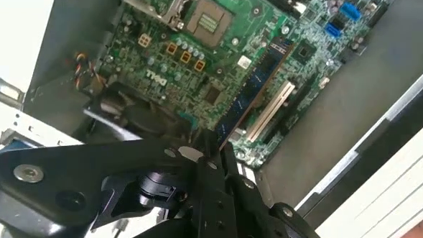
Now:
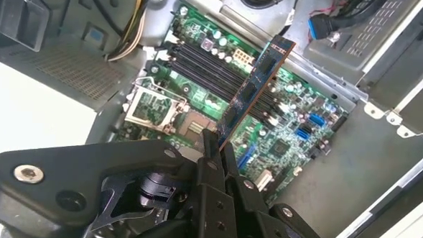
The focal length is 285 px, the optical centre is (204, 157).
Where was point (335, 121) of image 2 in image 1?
[372, 13]
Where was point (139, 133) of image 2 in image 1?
[141, 30]
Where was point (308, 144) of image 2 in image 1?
[338, 47]
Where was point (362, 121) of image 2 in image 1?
[408, 5]
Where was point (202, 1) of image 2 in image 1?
out of view
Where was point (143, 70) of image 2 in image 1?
out of view
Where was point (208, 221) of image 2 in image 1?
on the gripper
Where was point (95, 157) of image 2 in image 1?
on the gripper
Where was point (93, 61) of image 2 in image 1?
out of view
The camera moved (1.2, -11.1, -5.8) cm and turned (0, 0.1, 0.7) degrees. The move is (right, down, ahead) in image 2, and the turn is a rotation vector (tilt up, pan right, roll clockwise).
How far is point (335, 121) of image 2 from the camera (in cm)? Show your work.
Match in image 1: (372, 13)
Lens distortion: small
Corrected for the turn = (372, 13) rotated by (0, -0.1, -0.7) degrees = (370, 11)
Parallax in y = 11 - 121 = -110 px
Pixels from centre = 11 - 157 = -146 px
Depth = (focal length * move down - pixels from centre * move ahead) / parallax = (285 * (-11.1) - (-146) * (-5.8)) / (-110) = (-3163.5 - 846.8) / (-110) = -4010.3 / (-110) = 36.5 cm
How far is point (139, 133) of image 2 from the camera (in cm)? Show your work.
Match in image 1: (141, 30)
Lens distortion: small
Corrected for the turn = (141, 30) rotated by (0, -0.1, -0.7) degrees = (139, 31)
Parallax in y = 31 - 133 = -102 px
Pixels from centre = 31 - 157 = -126 px
Depth = (focal length * move down - pixels from centre * move ahead) / parallax = (285 * (-11.1) - (-126) * (-5.8)) / (-102) = (-3163.5 - 730.8) / (-102) = -3894.3 / (-102) = 38.2 cm
